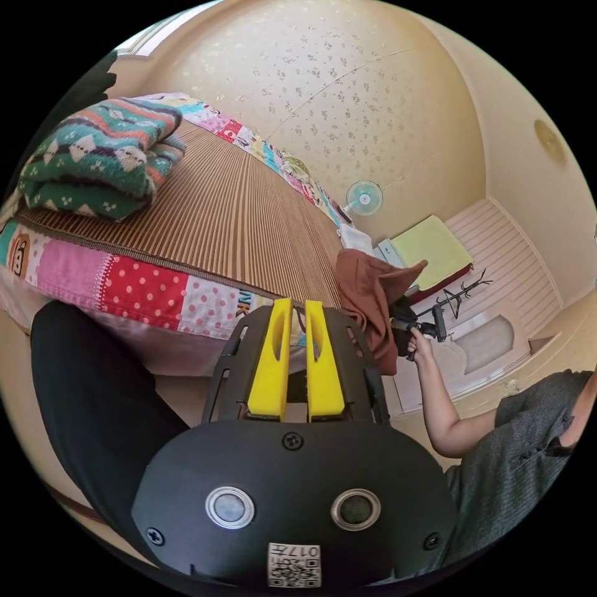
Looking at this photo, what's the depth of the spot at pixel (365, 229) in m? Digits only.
2.46
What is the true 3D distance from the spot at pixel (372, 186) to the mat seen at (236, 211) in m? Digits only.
1.81
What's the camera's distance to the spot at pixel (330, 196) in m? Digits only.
1.93
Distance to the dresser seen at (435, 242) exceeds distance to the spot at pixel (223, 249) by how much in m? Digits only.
1.87
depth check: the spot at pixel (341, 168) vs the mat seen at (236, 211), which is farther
spot at pixel (341, 168)
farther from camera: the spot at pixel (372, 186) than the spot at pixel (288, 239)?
Yes.
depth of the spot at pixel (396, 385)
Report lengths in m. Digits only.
2.60
